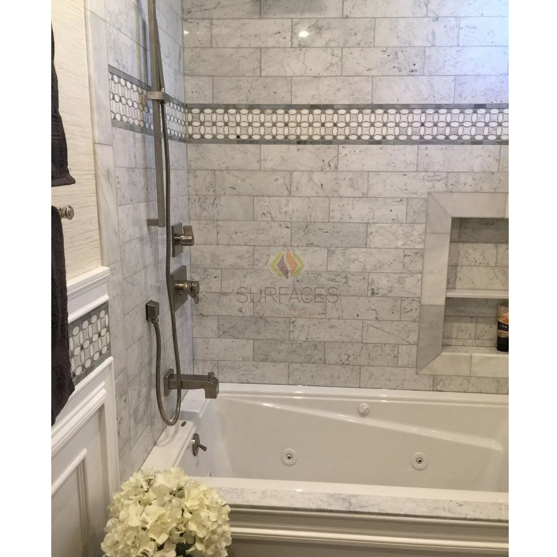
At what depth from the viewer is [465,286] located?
102 inches

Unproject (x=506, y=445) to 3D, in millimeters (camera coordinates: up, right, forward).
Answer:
(-818, 1111, 2509)

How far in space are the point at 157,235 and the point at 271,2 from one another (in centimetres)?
122

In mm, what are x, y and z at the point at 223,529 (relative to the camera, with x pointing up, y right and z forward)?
(-615, -134, 1256)

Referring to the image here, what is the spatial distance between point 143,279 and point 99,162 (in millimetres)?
539

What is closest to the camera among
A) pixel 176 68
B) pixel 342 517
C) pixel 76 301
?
pixel 76 301

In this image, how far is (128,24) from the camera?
1.70m

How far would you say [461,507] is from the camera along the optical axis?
1.72 m

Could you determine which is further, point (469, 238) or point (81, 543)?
point (469, 238)

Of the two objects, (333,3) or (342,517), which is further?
(333,3)

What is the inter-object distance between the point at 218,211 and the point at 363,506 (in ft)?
4.91

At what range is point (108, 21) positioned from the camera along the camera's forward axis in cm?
152

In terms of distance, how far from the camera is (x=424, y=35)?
7.65ft

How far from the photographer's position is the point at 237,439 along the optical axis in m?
2.61

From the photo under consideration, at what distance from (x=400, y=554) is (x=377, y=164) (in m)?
1.64

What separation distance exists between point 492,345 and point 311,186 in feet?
4.08

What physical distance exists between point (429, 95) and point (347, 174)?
51cm

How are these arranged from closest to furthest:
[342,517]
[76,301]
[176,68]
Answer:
[76,301]
[342,517]
[176,68]

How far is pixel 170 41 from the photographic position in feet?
7.31

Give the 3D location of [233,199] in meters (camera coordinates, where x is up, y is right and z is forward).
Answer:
(0.39, -0.22, 2.55)

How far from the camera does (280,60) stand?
2.41 m

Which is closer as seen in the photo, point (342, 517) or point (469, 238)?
point (342, 517)

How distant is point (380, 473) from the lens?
252cm
